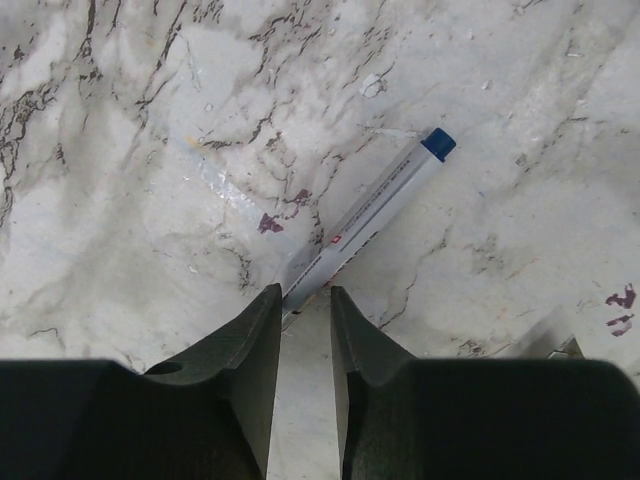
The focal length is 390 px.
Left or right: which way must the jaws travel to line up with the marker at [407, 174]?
right

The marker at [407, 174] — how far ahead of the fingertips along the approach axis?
about 2.4 cm

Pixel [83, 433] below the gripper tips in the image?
yes

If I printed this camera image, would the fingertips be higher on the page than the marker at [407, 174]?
no

